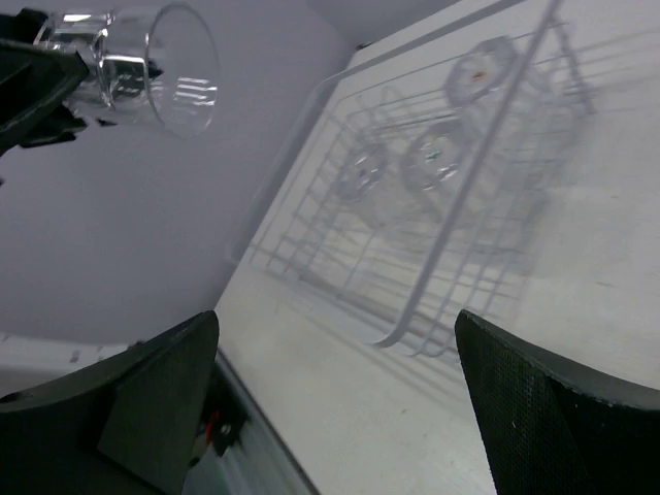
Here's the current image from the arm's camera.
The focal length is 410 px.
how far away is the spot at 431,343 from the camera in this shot 37.5 cm
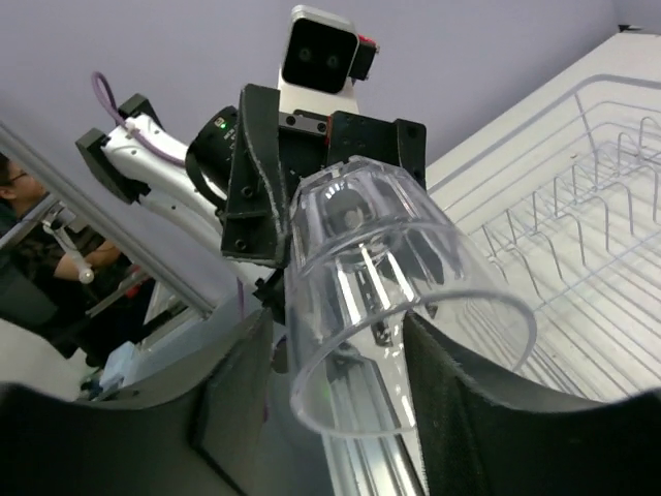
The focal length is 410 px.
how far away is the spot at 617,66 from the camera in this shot 70.0 cm
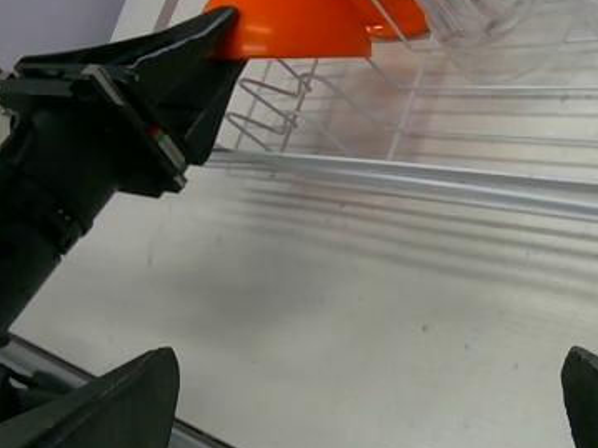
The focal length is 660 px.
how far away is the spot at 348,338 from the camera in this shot 42.7 cm
